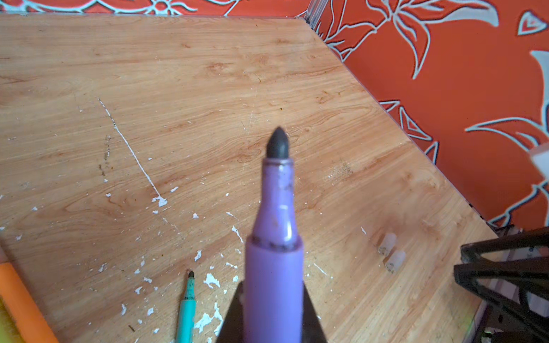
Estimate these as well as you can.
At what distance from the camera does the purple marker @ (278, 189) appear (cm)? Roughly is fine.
Depth: 6 centimeters.

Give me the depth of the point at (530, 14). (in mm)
Somewhere near 428 millimeters.

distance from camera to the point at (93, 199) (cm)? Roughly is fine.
26 centimeters, roughly.

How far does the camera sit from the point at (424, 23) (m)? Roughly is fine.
It's 0.55 meters away.

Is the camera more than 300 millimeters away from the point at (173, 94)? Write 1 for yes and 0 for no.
1

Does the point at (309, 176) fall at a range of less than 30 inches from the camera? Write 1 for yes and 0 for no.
1

